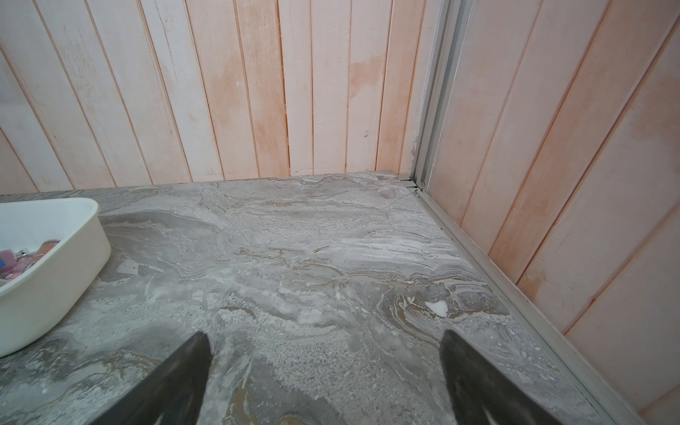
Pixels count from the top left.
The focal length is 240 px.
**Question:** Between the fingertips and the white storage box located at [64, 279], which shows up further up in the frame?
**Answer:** the white storage box located at [64, 279]

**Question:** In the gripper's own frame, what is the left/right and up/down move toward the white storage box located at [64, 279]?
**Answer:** left: 25.3cm, down: 7.1cm

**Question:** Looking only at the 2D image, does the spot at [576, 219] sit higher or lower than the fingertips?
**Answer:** higher

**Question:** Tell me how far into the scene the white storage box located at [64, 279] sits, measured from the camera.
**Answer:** 22.8cm

